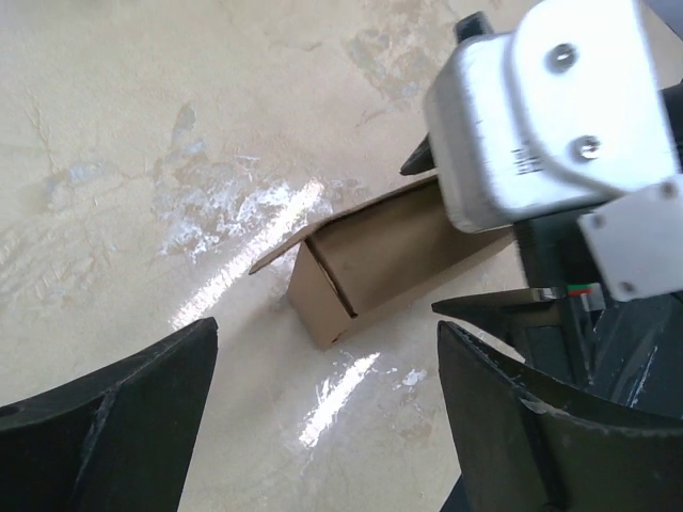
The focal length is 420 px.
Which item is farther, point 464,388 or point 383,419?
point 383,419

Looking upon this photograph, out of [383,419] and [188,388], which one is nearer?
[188,388]

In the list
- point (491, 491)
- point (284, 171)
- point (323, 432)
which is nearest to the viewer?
point (491, 491)

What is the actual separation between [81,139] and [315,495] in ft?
0.95

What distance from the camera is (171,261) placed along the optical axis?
0.928 ft

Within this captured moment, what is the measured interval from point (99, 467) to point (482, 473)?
82 mm

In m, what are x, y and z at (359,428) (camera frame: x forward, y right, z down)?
(0.294, 0.008, 0.119)

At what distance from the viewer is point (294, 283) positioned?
27.2 cm

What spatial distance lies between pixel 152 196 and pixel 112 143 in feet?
0.15

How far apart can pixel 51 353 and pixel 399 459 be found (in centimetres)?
23.8

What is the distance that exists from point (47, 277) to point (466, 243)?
26.0cm

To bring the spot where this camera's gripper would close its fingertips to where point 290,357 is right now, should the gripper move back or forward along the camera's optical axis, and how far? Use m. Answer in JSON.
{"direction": "forward", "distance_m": 0.143}

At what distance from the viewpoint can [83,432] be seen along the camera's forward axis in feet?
0.24

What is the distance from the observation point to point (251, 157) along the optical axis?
12.50 inches

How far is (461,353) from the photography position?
115 mm

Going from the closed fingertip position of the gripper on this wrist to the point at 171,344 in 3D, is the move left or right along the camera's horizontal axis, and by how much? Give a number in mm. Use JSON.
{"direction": "left", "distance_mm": 41}

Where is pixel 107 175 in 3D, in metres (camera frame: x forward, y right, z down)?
(0.284, -0.166, -0.058)

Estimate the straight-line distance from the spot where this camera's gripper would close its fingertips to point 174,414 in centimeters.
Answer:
5.7

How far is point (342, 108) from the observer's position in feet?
1.15

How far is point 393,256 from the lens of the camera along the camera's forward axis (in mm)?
227

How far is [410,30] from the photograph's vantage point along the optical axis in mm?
395

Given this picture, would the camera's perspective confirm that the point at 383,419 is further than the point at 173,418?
Yes

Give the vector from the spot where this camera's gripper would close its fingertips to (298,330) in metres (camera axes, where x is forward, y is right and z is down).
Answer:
(0.149, -0.028, 0.026)

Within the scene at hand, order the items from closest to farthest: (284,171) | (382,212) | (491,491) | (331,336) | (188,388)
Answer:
1. (491,491)
2. (188,388)
3. (382,212)
4. (331,336)
5. (284,171)

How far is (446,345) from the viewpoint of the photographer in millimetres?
131

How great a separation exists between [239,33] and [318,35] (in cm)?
6.8

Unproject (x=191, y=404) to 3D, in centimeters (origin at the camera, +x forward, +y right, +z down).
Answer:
(12.2, -4.6, 4.3)
